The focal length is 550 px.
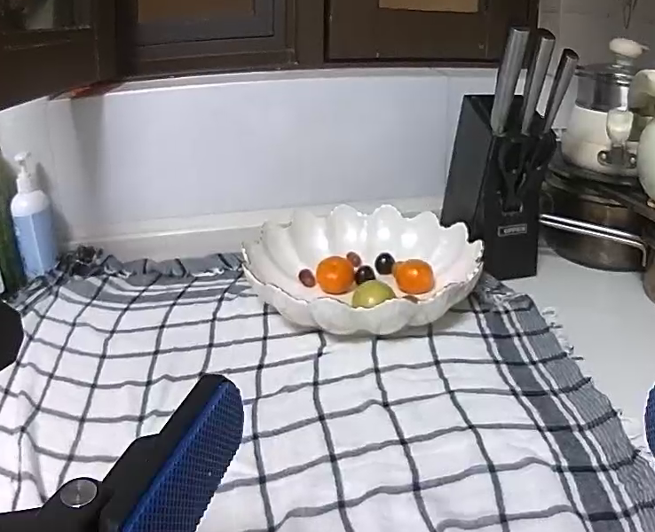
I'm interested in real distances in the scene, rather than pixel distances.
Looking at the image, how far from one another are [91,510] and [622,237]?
0.69 m

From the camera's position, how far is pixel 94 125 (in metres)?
0.71

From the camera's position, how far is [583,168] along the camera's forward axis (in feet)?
2.21

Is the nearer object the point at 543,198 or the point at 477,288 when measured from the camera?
the point at 477,288

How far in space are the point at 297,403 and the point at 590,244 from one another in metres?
0.47

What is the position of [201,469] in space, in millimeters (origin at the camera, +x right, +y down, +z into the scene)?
(-26, 39, 100)

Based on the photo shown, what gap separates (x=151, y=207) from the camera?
769 mm

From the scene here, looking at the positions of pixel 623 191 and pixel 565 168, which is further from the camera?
pixel 565 168

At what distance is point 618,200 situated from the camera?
612 millimetres

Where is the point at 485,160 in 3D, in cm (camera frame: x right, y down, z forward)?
(18.4, -12.4, 61.8)

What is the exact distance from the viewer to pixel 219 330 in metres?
0.61

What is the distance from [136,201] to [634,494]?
0.71 metres

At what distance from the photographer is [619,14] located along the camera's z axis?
2.253 ft

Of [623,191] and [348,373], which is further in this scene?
[623,191]

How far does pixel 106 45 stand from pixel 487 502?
0.70 metres

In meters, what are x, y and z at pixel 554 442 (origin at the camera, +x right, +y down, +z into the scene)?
(0.180, 0.150, 0.407)

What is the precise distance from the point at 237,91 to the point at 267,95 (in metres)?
0.04

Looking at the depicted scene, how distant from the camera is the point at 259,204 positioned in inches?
31.31

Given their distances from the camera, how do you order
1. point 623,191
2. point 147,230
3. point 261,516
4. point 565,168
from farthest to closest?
point 147,230 > point 565,168 > point 623,191 > point 261,516

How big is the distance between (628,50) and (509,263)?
0.34 m

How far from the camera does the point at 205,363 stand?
55.4 cm

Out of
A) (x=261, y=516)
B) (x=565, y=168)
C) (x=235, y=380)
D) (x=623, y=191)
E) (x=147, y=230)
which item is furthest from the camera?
(x=147, y=230)

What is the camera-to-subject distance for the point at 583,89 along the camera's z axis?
67.2cm
